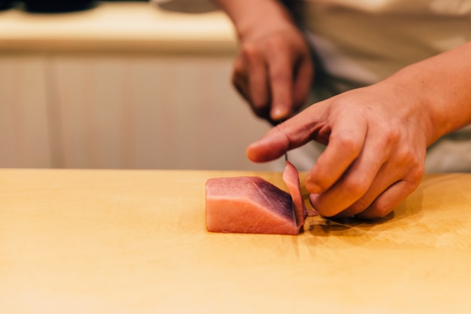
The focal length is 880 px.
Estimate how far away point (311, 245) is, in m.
0.71
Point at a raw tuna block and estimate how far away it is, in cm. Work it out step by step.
Location: (255, 205)
Edges: (206, 205), (303, 205)
Apparent size = 303 − 206 = 97 px
Physical size ≈ 8.0 cm
Depth = focal length × physical size ÷ apparent size = 880 × 8.0 ÷ 97 = 72.6 cm
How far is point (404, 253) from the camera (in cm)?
69.4
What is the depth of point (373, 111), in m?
0.71
